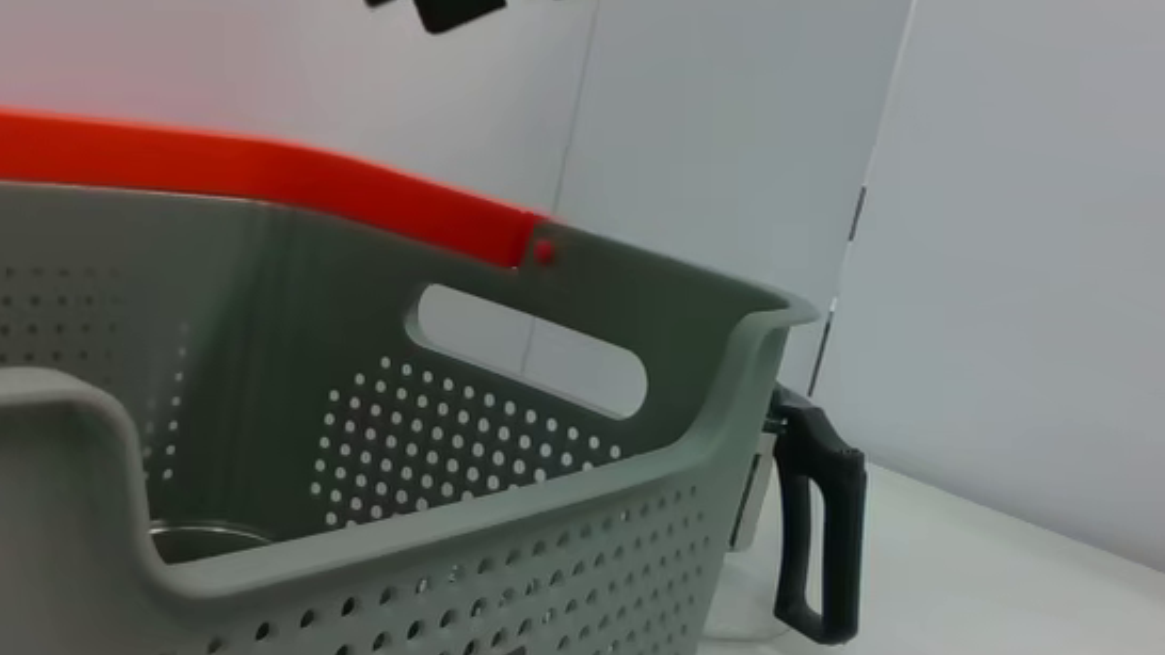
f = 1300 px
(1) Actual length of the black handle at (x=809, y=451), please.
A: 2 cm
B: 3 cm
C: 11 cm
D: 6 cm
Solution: C
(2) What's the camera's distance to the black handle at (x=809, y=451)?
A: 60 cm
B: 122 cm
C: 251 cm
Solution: A
